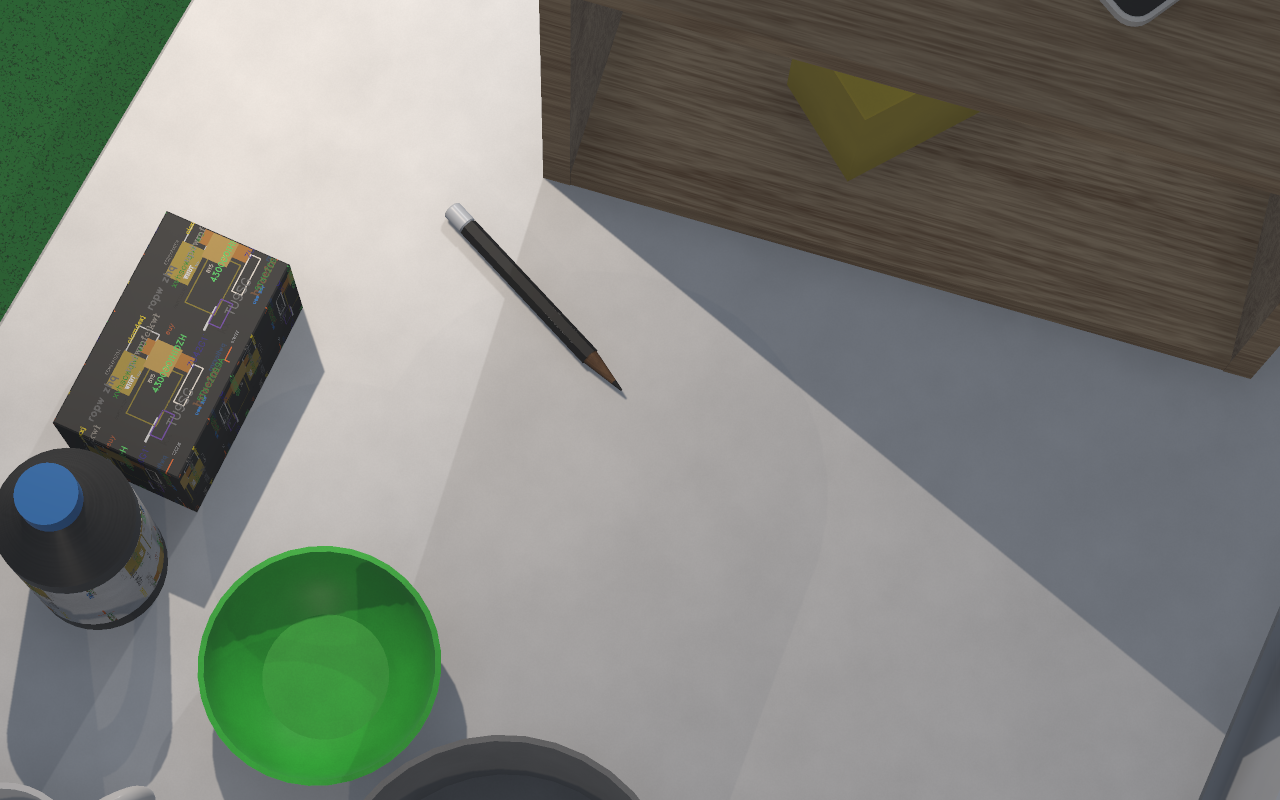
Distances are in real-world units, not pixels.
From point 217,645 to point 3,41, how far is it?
0.93 metres

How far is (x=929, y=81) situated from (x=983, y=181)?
0.811 ft

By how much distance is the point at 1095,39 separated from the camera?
1.16m

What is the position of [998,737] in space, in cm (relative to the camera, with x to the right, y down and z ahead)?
(18.5, 17.4, 131.5)

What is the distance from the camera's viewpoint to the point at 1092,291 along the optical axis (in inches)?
53.95

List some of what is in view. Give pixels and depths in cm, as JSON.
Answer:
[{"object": "box", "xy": [181, 360], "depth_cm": 128.8}, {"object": "pencil", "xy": [528, 291], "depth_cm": 136.7}]

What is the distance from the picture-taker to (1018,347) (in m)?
1.38

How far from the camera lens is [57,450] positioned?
4.061 feet

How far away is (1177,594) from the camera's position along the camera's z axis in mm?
1339

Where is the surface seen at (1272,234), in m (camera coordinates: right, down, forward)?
(0.334, -0.087, 1.345)

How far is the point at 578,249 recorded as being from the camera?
4.545ft

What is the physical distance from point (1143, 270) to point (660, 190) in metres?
0.26

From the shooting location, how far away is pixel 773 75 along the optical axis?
55.17 inches

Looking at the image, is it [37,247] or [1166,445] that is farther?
[37,247]

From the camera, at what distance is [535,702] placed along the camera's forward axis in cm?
131.4

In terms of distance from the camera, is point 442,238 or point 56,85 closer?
point 442,238

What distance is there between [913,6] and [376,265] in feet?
1.19
